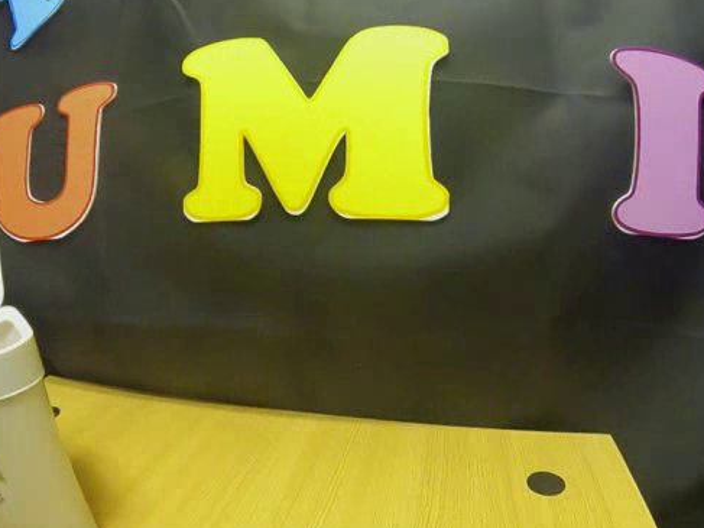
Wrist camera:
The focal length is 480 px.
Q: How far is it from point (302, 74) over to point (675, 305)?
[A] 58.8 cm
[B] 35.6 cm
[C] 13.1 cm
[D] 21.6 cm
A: [A] 58.8 cm
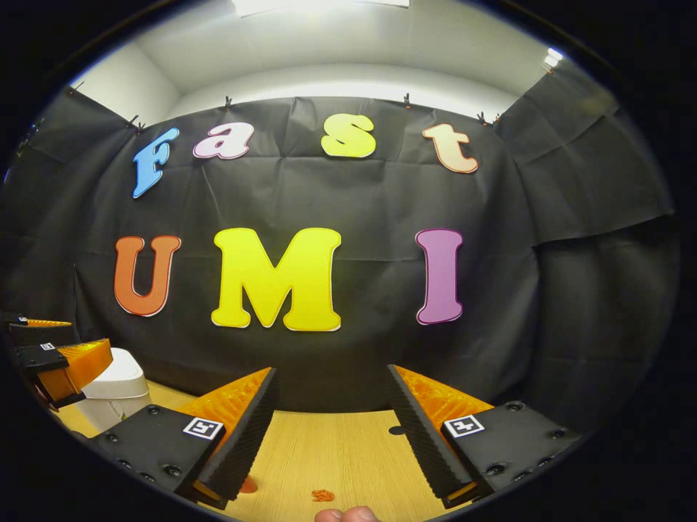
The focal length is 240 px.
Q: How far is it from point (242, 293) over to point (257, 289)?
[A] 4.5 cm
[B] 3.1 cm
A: [A] 4.5 cm
